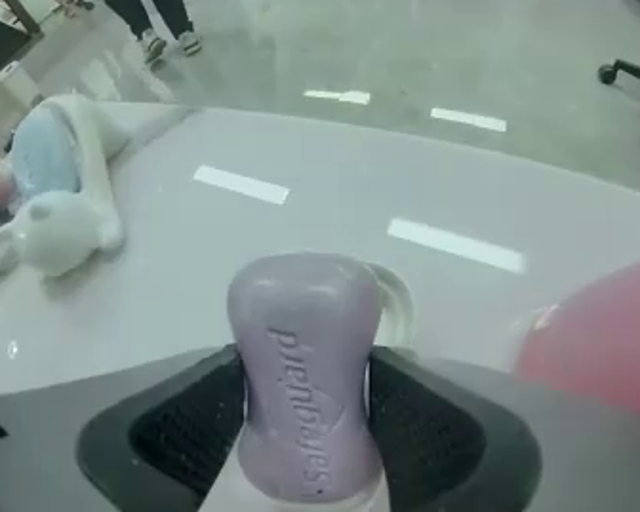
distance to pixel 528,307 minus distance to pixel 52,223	-2.0 cm
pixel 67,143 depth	16.4 cm
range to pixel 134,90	111.9 cm
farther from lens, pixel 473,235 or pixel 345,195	pixel 345,195
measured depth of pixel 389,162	16.7 cm
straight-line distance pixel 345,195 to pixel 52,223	19.0 cm
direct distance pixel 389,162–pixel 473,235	6.6 cm
